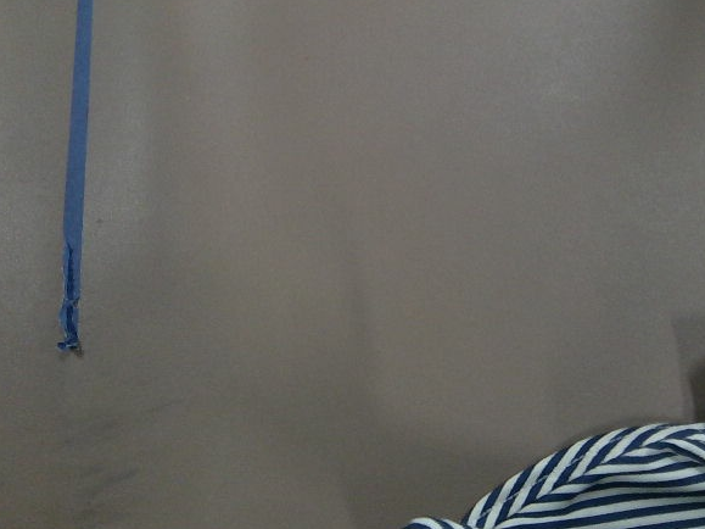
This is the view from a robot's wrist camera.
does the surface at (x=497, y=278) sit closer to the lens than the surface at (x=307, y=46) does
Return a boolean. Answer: True
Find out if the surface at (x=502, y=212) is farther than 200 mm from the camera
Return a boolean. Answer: True
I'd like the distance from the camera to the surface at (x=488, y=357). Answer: ~239 mm
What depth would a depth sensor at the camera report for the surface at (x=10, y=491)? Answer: ~246 mm
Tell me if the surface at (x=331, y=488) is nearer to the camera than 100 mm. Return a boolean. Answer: False
